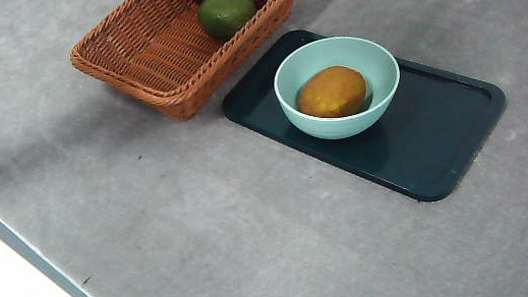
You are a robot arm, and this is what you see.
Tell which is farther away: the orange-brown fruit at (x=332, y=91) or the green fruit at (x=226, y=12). the green fruit
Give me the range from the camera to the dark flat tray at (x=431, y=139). ~45.9 cm
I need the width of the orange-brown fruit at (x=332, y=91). ~6.5 cm
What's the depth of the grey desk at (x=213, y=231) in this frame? ~45.6 cm
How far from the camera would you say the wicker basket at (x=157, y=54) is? ~61.2 cm
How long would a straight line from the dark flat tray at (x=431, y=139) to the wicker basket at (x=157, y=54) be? ~35.7 cm
